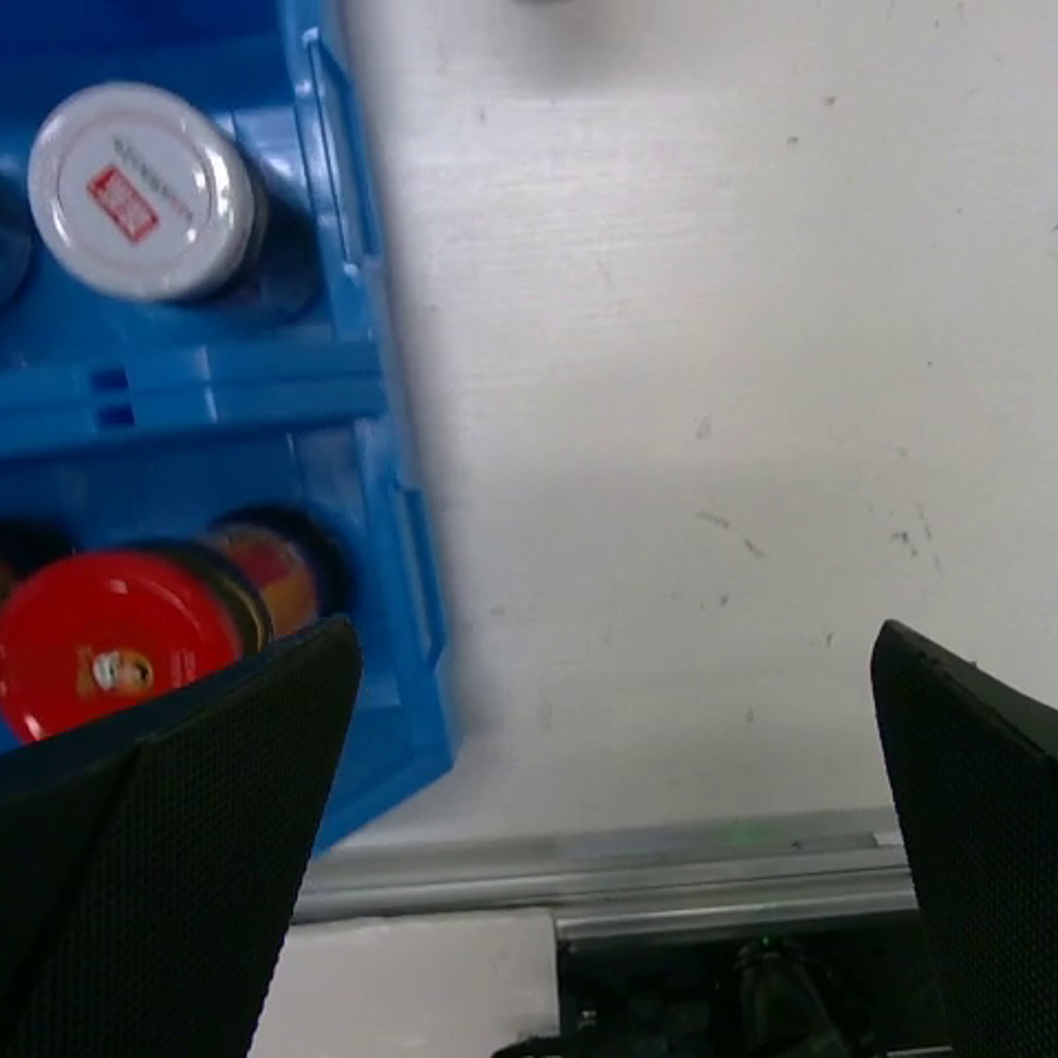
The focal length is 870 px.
The white lid is roughly 6.1 cm across.
distance from the red cap at column 109, row 640 to the white lid at column 146, row 190 is roughly 13.2 cm
